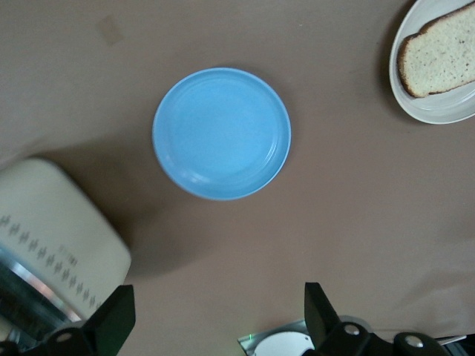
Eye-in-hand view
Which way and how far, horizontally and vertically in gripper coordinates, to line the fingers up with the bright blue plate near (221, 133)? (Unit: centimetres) Go 1.8 centimetres left and 10.9 centimetres up.
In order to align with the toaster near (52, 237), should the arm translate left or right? Left, I think.
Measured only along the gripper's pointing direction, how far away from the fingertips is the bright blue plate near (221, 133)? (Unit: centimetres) 28.0 centimetres ahead.
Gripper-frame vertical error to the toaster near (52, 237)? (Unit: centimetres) Shift 2.7 centimetres down.
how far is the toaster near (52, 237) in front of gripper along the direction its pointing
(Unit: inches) 7.6 inches.
